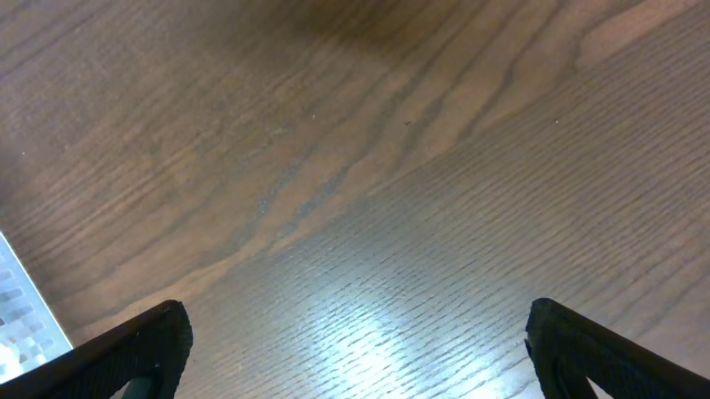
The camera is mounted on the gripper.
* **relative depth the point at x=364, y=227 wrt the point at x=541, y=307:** 14.3 cm
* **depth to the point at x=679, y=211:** 21.3 cm
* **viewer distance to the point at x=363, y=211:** 23.1 cm
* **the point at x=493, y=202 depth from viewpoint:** 22.2 cm
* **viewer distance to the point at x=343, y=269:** 23.7 cm
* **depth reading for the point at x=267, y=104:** 22.7 cm
